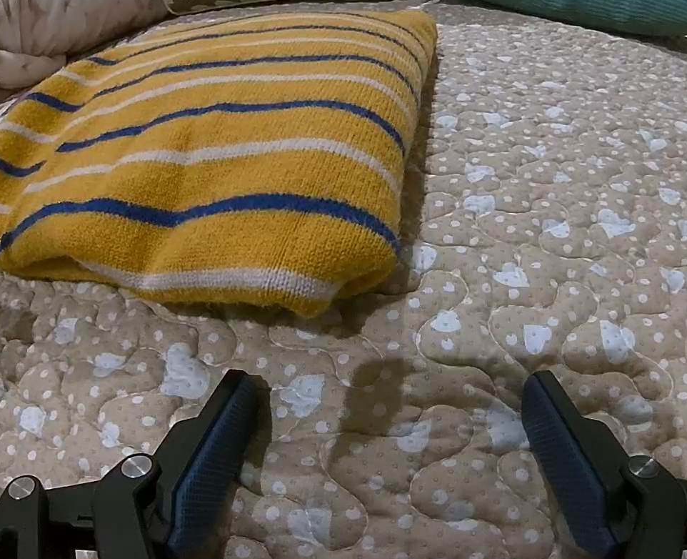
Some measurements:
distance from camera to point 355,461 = 4.0 inches.
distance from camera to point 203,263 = 4.5 inches.
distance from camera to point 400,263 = 5.8 inches.
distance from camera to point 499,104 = 9.4 inches.
